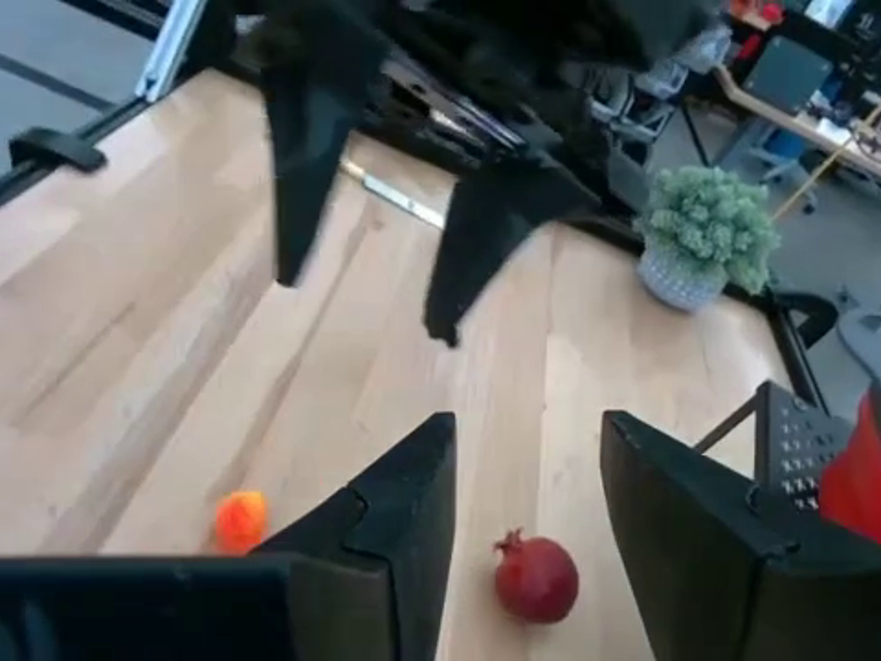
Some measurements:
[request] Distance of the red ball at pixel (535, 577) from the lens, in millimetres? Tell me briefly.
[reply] The depth of the red ball at pixel (535, 577) is 332 millimetres.
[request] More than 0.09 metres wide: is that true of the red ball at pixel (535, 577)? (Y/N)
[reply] N
